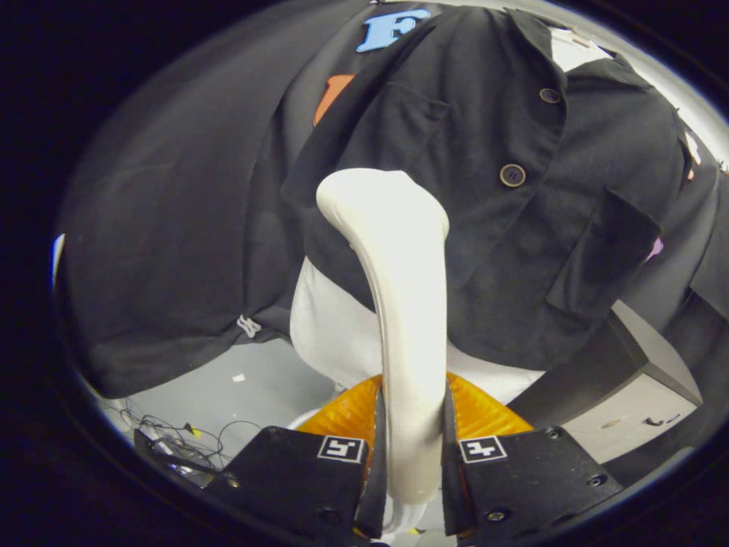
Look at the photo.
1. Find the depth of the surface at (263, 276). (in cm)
109.0cm
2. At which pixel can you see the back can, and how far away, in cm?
I don't see any back can in this image.
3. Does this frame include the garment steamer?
yes
